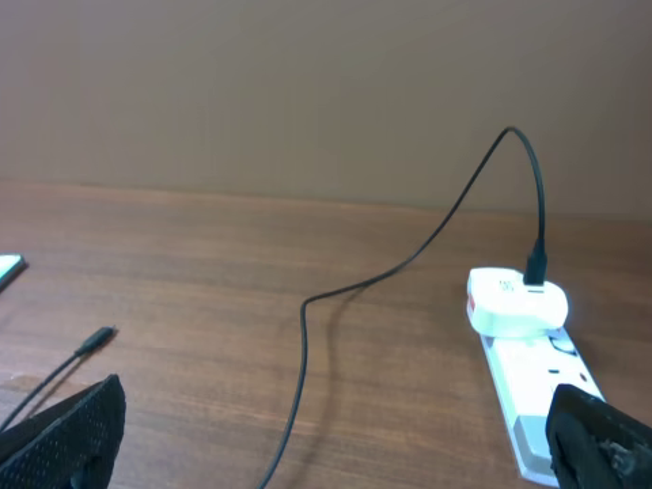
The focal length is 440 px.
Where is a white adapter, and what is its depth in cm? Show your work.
Pixel: (518, 313)
Opposite edges: (495, 384), (579, 356)
Size in the image = √((579 - 495)² + (384 - 356)²) = 89 px
Real size ≈ 6.6 cm
Depth = focal length × real size / size in the image = 440 × 6.6 / 89 = 32.6 cm
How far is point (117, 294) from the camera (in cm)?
42.7
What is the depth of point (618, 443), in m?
0.072
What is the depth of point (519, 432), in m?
0.268
